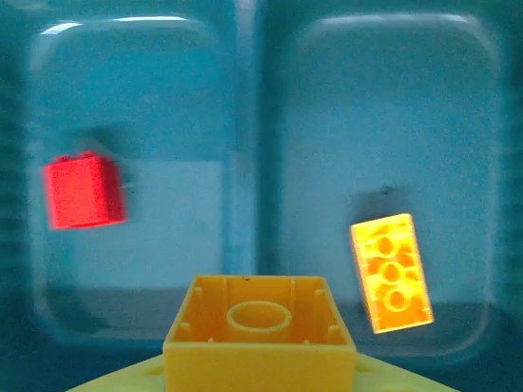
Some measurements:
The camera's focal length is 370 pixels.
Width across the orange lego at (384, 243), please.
About 3.4 cm
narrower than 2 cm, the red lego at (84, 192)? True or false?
False
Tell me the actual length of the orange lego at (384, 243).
About 6.4 cm
